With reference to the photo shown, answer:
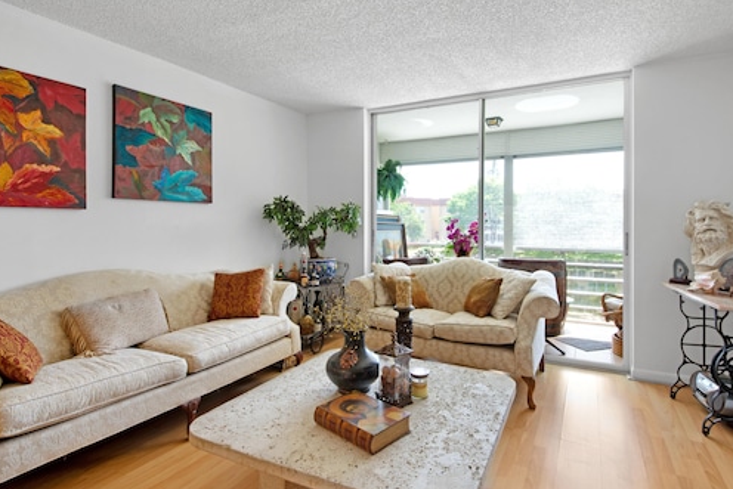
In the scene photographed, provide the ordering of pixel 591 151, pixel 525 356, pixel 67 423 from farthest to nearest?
pixel 591 151
pixel 525 356
pixel 67 423

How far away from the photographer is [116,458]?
231 centimetres

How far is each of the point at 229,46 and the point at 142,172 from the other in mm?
1151

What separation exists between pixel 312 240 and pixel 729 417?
3.50 metres

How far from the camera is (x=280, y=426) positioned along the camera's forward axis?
1689 millimetres

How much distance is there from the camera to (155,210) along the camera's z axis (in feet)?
10.8

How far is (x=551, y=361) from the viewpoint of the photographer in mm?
3561

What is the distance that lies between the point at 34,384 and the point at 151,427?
0.86 meters

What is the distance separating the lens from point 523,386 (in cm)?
309

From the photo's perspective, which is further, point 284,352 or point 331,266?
point 331,266

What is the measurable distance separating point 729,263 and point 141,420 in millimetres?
3695

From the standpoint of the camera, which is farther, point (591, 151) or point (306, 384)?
point (591, 151)

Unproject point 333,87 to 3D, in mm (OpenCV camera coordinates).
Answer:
(-306, -1502, 3825)

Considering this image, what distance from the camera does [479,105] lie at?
3.99 metres

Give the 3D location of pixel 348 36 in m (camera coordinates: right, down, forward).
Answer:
(-0.12, -1.44, 2.73)

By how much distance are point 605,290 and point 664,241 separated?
3.89 ft

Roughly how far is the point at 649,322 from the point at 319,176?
11.7 ft

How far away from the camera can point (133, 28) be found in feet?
8.93

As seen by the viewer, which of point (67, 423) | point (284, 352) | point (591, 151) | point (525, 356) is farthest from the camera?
point (591, 151)

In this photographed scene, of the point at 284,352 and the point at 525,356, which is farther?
the point at 284,352

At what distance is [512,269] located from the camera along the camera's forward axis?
149 inches

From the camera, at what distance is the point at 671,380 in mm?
3049

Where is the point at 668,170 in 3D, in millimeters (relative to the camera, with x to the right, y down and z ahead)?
(2399, -587, 3030)
